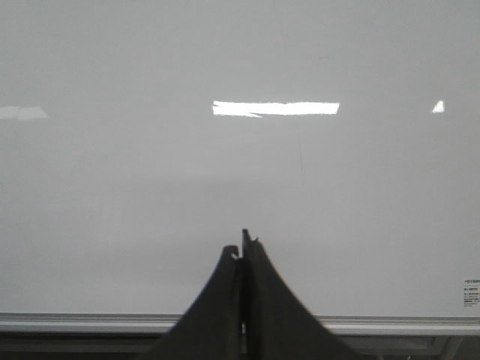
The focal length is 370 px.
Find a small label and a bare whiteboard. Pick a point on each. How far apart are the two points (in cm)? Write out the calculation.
Small label: pixel (472, 291), depth ≈ 36.6 cm
Bare whiteboard: pixel (151, 211), depth ≈ 36.3 cm
Difference across the image ≈ 32.5 cm
Depth difference = 36.6 − 36.3 = 0.3 cm
Straight-line distance = √(difference across the image² + depth difference²) = √(32.5² + 0.3²) = 32.5 cm
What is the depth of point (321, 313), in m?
0.37
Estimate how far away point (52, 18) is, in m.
0.35
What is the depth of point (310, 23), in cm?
34.1
